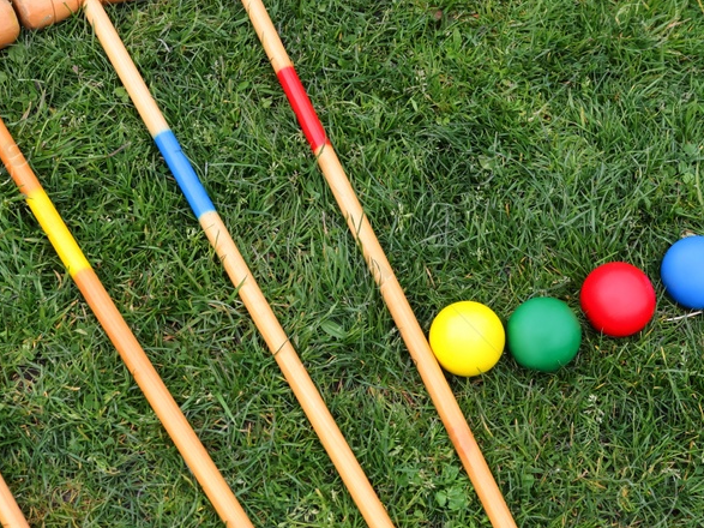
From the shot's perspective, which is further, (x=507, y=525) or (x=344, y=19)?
(x=344, y=19)

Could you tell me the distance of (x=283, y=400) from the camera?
120 inches

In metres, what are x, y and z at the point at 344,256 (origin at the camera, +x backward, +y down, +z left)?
(-3.16, -0.02, 0.02)

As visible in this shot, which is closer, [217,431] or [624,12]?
[217,431]

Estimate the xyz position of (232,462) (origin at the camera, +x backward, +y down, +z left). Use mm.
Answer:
(-2980, 472, 283)

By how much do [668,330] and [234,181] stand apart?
1.19 meters

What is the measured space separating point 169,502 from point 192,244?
25.7 inches

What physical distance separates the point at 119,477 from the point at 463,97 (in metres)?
1.36

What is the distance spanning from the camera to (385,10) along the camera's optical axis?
3531 mm

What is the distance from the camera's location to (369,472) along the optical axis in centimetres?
301

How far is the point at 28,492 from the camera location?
9.62 feet

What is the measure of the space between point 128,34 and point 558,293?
4.43 feet

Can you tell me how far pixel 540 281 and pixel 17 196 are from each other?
4.45 feet

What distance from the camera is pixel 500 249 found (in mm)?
3253

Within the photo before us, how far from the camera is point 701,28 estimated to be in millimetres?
3558

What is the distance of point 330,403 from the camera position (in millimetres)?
3072

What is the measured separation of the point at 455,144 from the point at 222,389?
0.92 metres

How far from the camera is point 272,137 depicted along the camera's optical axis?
3.33 metres

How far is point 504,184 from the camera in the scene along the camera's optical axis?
3.33m

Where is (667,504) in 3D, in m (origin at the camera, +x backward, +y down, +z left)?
(-3.02, 0.59, -0.77)
